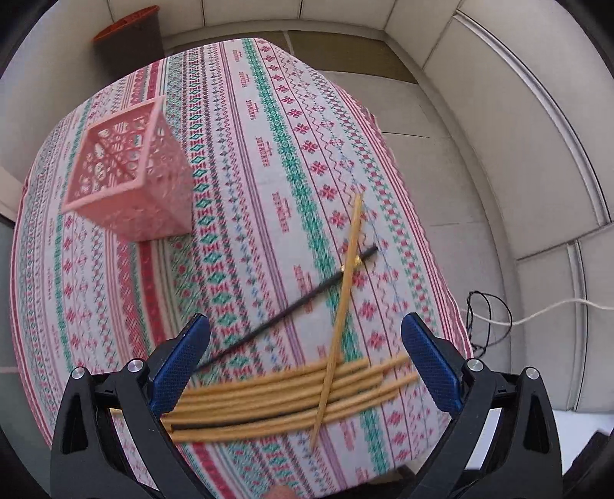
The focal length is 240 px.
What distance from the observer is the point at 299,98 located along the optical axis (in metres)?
0.249

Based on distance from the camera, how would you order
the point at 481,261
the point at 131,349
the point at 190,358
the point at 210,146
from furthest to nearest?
the point at 481,261, the point at 210,146, the point at 131,349, the point at 190,358

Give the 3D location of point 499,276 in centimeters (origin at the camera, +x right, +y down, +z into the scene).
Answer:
(56.5, 7.8, 52.4)

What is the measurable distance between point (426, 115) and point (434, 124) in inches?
1.71

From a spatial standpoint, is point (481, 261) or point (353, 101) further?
point (481, 261)

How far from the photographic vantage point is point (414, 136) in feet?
1.993

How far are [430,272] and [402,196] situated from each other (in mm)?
82

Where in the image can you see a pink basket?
[130, 180]

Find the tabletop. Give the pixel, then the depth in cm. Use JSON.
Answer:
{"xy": [248, 153], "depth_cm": 21.8}

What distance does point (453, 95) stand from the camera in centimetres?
53.1

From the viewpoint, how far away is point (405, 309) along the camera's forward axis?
0.642 feet

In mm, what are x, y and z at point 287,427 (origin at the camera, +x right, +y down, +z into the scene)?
(-16, 146, 155)

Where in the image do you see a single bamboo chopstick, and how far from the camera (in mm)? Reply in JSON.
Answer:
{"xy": [342, 307], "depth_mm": 188}

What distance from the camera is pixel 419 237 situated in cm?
21.6

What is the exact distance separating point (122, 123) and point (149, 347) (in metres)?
0.184

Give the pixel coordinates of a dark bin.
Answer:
[130, 38]

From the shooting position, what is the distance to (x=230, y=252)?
19.0cm

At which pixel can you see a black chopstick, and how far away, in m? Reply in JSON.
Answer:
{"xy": [285, 313], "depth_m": 0.183}

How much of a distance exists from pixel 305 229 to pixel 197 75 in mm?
278

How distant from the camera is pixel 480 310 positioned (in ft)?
1.591

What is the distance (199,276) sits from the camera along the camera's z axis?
18.2 cm

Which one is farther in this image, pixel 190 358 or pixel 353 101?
pixel 353 101
